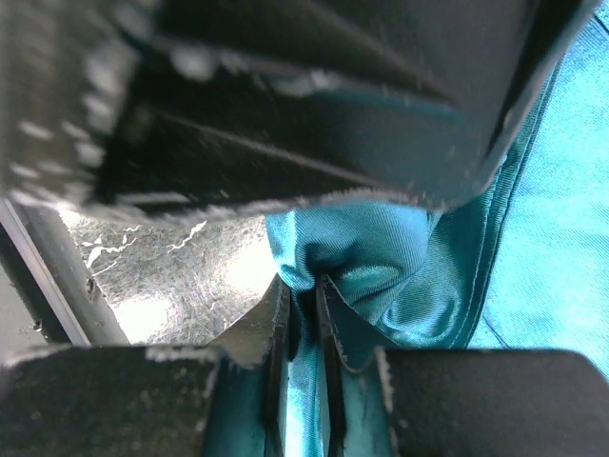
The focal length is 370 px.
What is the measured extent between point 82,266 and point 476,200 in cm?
17.7

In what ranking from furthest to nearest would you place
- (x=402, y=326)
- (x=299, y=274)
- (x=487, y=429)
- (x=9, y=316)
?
(x=9, y=316) → (x=402, y=326) → (x=299, y=274) → (x=487, y=429)

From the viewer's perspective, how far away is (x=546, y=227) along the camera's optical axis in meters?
0.134

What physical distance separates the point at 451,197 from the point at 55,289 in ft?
0.632

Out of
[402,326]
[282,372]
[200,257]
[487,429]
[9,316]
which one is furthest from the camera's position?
[9,316]

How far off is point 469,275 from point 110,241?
6.10 inches

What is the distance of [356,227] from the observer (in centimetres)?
11.6

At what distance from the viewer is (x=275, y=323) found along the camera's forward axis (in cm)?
9.3

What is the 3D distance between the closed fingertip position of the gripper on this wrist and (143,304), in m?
0.081

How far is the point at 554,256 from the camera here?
13.6 cm

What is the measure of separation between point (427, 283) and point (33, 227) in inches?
7.19

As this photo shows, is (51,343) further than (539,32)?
Yes

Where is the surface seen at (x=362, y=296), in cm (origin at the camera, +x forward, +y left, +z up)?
(13.1, -1.9, -2.2)

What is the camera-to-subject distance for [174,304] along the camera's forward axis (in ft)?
0.561

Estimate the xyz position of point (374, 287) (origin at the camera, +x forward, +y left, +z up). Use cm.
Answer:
(12.7, -2.2, -1.9)

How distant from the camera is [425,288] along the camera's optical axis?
0.464 feet

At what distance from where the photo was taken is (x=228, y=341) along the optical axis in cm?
8.1

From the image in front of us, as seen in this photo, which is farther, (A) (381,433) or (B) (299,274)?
(B) (299,274)

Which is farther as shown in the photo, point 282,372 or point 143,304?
point 143,304

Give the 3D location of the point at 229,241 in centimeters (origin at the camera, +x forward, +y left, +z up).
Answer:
(15.9, 3.4, -0.4)

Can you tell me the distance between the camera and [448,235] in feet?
0.463

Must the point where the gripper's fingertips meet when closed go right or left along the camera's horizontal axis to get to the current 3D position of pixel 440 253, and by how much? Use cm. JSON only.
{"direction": "right", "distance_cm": 5.2}

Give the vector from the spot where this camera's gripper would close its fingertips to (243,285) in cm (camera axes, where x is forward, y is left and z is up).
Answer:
(1.4, 2.7, -0.4)

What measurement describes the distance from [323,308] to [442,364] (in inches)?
2.94

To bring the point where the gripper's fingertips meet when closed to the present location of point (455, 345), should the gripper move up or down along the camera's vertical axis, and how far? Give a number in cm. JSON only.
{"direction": "down", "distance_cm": 2.4}

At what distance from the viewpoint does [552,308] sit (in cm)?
14.0

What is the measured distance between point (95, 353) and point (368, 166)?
1.83 inches
